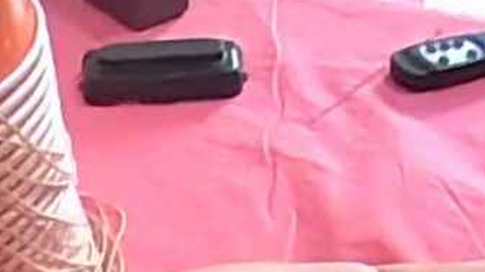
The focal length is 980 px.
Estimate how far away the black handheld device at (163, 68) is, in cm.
65.8
